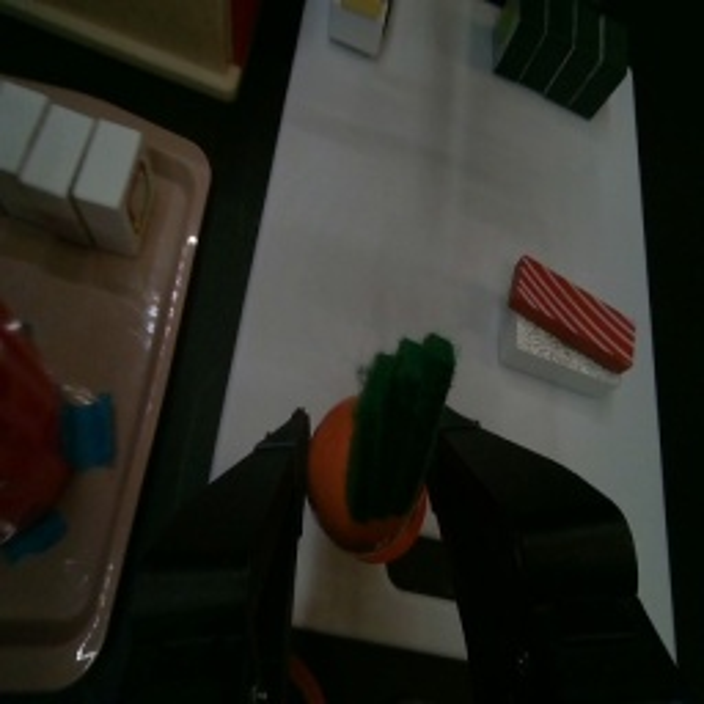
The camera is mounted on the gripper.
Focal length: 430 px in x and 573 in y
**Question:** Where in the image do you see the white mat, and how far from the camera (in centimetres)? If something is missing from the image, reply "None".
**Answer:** [416, 248], 27 cm

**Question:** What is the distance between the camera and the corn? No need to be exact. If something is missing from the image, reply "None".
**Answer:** None

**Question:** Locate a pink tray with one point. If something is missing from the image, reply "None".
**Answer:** [171, 303]

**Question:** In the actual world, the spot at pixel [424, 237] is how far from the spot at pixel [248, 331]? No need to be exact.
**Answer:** Just about 12 cm.

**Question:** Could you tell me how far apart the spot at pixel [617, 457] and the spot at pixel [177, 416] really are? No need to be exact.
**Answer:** Around 26 cm, point to point.

